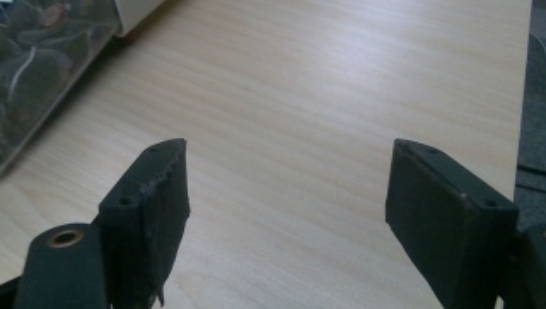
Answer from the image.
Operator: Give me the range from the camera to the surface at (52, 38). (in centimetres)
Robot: Around 18.1 cm
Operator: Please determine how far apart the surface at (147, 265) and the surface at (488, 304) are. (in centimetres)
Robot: Around 6.6 cm
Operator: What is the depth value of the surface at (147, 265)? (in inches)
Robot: Around 2.8 in
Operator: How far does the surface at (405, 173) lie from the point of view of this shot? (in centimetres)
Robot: Around 9.3 cm
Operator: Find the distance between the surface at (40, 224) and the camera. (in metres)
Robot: Around 0.174 m
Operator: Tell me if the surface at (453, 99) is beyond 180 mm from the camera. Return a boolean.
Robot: True
